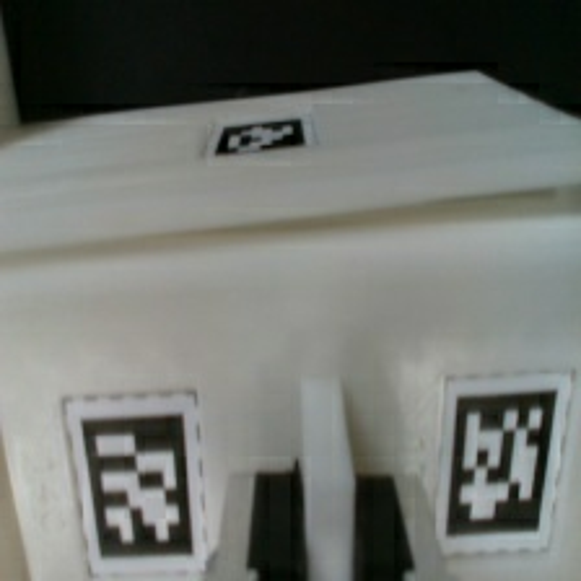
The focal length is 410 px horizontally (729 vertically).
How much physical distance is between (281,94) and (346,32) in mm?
21

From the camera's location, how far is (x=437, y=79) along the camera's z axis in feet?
0.401

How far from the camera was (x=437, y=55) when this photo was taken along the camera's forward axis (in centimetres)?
12.1

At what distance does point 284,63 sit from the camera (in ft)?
0.395

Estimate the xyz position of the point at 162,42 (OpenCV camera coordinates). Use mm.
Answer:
(-38, -39, 118)

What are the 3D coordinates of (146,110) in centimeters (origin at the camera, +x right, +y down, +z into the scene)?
(-4.4, -2.9, 12.2)

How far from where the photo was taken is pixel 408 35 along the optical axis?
0.120 metres

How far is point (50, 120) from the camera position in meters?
0.122

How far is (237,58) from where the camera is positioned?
0.120m

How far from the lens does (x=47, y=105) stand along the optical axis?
121 mm

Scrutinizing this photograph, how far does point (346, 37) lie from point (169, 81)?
0.052 metres

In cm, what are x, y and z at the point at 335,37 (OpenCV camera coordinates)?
(1.2, -4.1, 11.9)

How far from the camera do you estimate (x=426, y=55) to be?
0.121 meters

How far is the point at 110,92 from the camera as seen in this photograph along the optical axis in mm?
121
